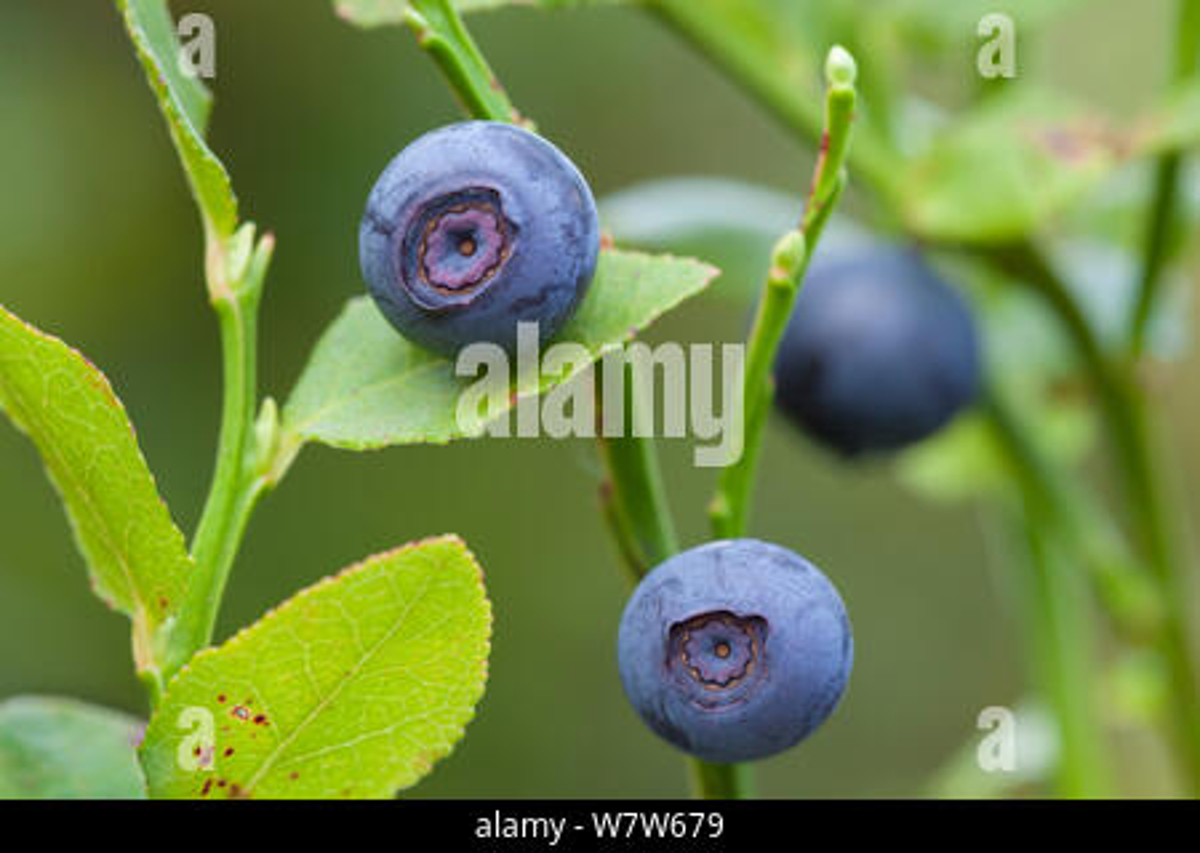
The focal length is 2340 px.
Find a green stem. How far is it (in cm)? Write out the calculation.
Position in the image: (785, 294)
Endpoints: (721, 534), (849, 54)
Apparent size = sqrt((849 - 721)^2 + (534 - 54)^2) = 497 px
Real size: about 1.7 cm
Distance = focal length * real size / apparent size = 2340 * 1.7 / 497 = 8.0 cm
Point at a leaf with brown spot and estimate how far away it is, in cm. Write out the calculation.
Position in the image: (337, 683)
Endpoints: (150, 785), (489, 606)
Apparent size = sqrt((489 - 150)^2 + (785 - 606)^2) = 383 px
Real size: about 1.2 cm
Distance = focal length * real size / apparent size = 2340 * 1.2 / 383 = 7.3 cm
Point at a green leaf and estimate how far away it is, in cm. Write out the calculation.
Position in the image: (428, 385)
Endpoints: (284, 422), (716, 273)
Apparent size = sqrt((716 - 284)^2 + (422 - 273)^2) = 457 px
Real size: about 1.6 cm
Distance = focal length * real size / apparent size = 2340 * 1.6 / 457 = 8.2 cm
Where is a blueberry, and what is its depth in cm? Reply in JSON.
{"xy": [478, 238], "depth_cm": 8.0}
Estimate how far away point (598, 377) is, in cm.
8.0
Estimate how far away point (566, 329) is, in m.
0.081
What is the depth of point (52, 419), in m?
0.078
